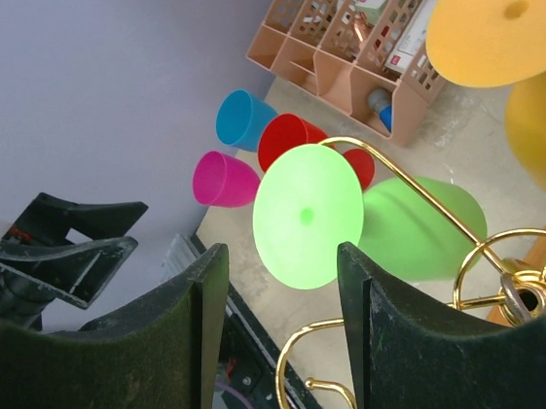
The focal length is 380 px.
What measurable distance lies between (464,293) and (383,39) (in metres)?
0.350

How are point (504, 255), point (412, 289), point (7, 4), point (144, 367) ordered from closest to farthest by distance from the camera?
point (144, 367), point (412, 289), point (504, 255), point (7, 4)

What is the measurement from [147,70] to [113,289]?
502 mm

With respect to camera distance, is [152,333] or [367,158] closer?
[152,333]

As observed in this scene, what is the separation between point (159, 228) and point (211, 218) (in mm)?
128

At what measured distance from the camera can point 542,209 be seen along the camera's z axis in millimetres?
407

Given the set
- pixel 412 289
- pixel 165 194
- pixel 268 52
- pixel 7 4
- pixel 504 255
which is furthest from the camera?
pixel 165 194

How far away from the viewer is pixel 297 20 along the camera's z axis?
0.610 metres

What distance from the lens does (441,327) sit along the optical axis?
67 millimetres

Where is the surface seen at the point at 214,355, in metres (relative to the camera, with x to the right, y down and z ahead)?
(-0.018, 0.046, 0.118)

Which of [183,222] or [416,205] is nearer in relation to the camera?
[416,205]

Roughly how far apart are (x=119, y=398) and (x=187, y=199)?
32.42 inches

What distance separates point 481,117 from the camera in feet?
1.536

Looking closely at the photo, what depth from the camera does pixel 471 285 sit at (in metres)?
0.446

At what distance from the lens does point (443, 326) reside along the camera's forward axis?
6.8cm

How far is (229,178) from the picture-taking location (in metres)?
0.548

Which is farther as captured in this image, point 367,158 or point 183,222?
point 183,222

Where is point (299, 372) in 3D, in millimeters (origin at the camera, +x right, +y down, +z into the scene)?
(42, 269, 606)

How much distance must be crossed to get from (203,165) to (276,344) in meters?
0.323

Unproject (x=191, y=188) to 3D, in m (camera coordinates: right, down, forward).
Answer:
(-0.181, -0.034, 0.853)

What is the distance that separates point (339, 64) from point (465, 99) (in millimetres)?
193

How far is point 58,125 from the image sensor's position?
0.637m

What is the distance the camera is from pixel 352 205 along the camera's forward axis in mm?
178
